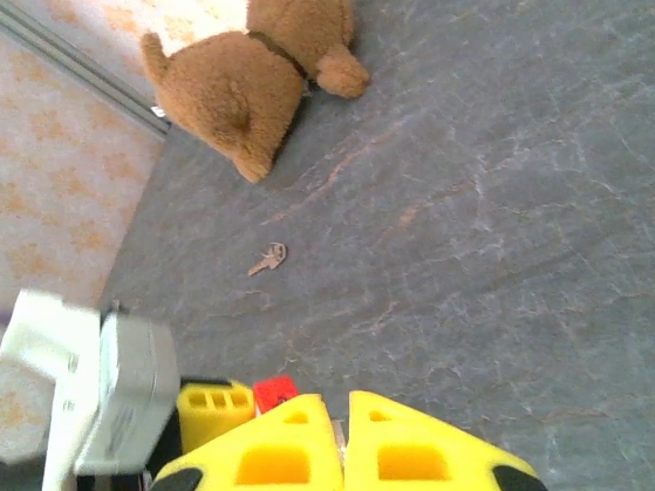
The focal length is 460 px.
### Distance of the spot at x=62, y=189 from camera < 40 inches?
yep

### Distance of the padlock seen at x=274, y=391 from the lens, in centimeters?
25.6 centimeters or so.

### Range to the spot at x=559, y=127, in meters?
Roughly 0.304 meters from the viewpoint.

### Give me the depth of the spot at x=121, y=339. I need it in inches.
It's about 6.5 inches away.

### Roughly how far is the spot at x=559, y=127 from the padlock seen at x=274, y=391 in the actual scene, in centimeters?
They're about 25.2 centimeters apart.

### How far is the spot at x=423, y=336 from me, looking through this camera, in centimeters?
The camera is 30.5 centimeters from the spot at x=423, y=336.

